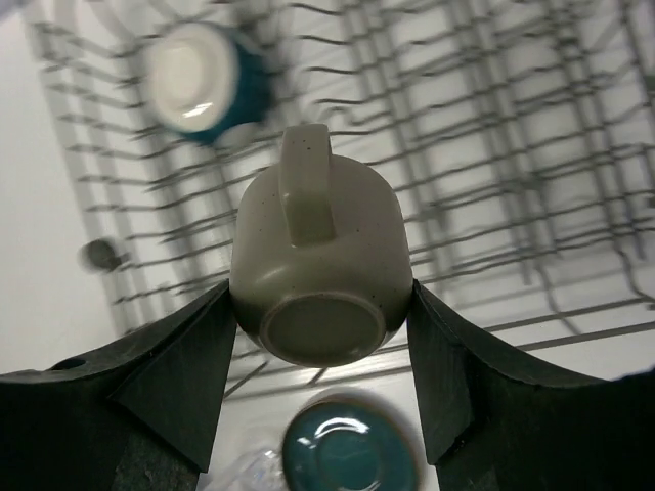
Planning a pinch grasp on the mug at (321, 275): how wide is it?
5.9 centimetres

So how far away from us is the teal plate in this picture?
39.9 centimetres

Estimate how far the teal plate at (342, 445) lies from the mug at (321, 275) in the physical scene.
34.2 centimetres

